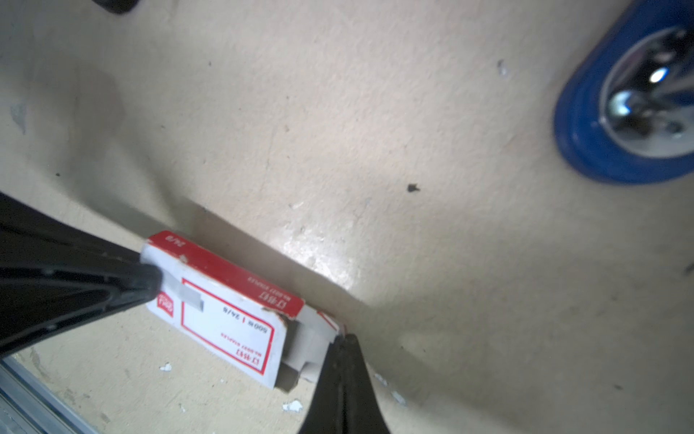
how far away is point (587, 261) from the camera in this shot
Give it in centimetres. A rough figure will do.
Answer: 8 cm
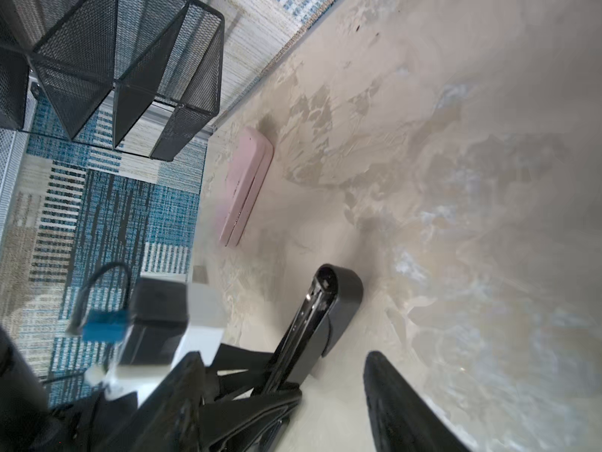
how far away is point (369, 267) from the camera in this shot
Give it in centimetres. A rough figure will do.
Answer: 19 cm
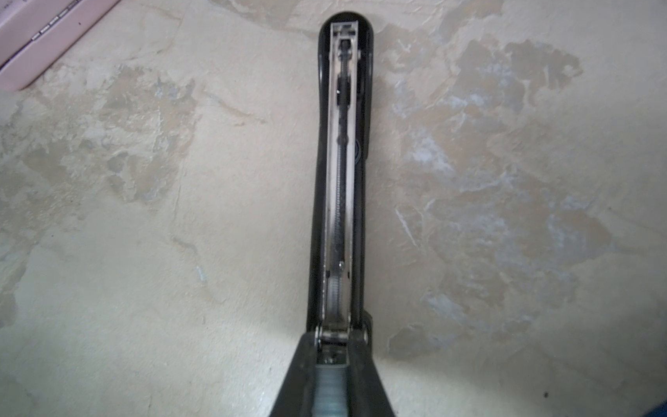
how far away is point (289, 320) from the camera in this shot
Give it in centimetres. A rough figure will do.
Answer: 14 cm
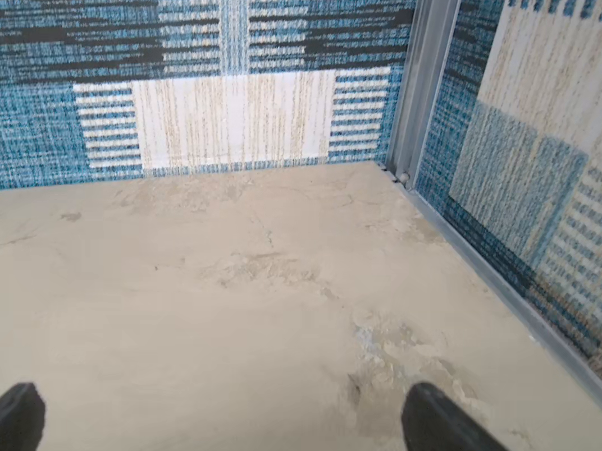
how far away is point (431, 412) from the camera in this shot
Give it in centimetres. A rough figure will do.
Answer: 10 cm
